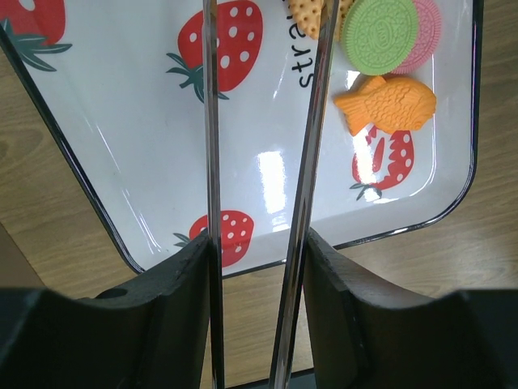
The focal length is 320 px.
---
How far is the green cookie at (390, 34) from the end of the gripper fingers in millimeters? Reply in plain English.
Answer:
The green cookie at (390, 34) is 136 millimetres away.
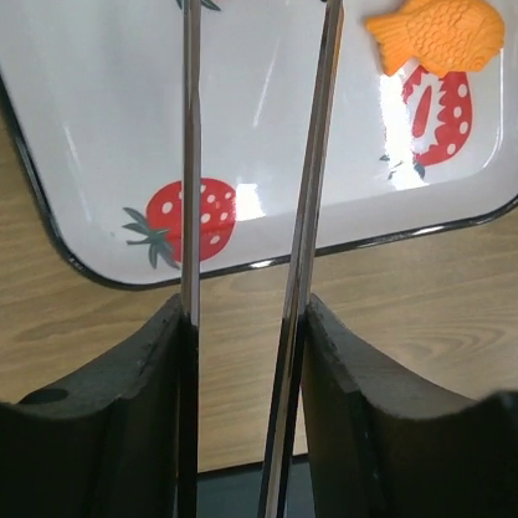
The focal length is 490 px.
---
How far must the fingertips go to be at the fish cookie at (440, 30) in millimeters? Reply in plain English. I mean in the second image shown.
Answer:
About 161 millimetres straight-line.
